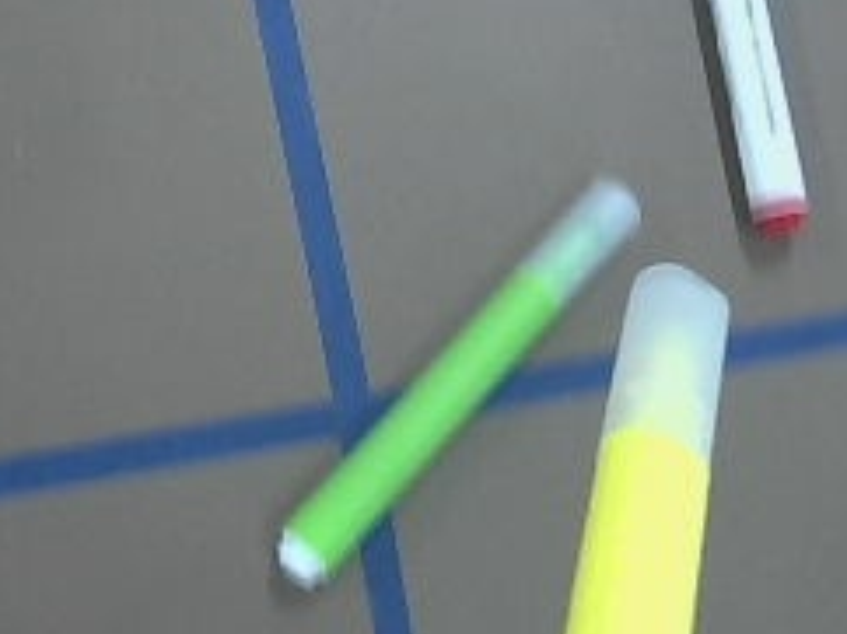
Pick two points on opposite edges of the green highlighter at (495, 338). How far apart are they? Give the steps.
Real size ≈ 13.6 cm
Opposite edges: (289, 573), (627, 189)
Size in the image = √((627 − 289)² + (573 − 189)²) = 512 px
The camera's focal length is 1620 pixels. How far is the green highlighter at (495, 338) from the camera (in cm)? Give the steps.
Depth = focal length × real size / size in the image = 1620 × 13.6 / 512 = 43.0 cm
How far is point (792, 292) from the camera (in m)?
0.449
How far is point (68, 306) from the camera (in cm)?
42.0
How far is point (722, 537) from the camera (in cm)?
43.6
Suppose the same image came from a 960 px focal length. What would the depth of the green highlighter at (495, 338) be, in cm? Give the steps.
Depth = focal length × real size / size in the image = 960 × 13.6 / 512 = 25.5 cm
